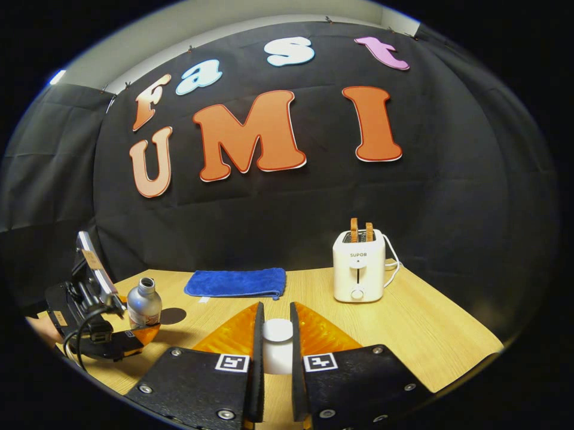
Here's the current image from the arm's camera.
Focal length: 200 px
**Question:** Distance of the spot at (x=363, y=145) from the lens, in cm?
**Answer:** I'd estimate 53.1 centimeters.

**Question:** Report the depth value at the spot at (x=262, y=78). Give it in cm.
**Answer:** About 53.1 centimeters from the camera.

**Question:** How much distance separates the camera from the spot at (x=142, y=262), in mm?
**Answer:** 759 millimeters.

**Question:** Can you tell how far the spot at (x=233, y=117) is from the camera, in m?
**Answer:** Its depth is about 0.572 meters.

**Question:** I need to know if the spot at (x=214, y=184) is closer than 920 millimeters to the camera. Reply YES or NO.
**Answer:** YES

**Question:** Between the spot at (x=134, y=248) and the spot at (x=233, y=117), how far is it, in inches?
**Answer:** ~34.4 inches

